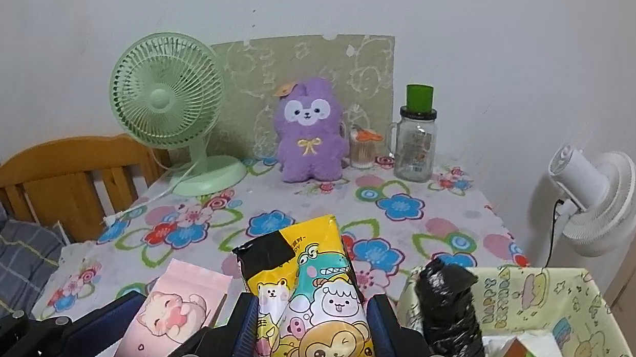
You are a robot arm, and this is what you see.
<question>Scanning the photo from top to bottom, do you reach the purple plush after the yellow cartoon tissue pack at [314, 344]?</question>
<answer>no</answer>
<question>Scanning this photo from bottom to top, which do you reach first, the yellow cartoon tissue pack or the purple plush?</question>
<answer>the yellow cartoon tissue pack</answer>
